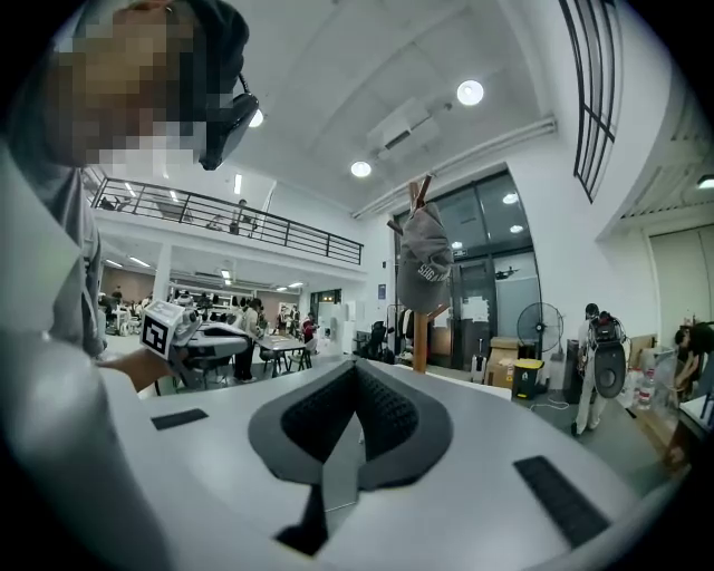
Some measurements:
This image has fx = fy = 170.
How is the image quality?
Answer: It is a brightly lit fisheye image with dark corners and a pixelated patch at the upper left.
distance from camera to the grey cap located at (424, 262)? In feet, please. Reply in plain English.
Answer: The grey cap located at (424, 262) has a depth from the camera of 1.1 ft.
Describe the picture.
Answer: A fisheye view shows a gripper in front of a cap hanging on a wooden stand, in a large, bright workspace with a balcony, tables and several people.
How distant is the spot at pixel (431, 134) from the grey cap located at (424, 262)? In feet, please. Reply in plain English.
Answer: The grey cap located at (424, 262) and the spot at pixel (431, 134) sit about 14.3 ft from each other.
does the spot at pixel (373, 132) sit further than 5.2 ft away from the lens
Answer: yes
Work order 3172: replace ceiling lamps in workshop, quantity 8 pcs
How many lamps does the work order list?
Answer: 8 pcs
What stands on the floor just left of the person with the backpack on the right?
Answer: A large fan
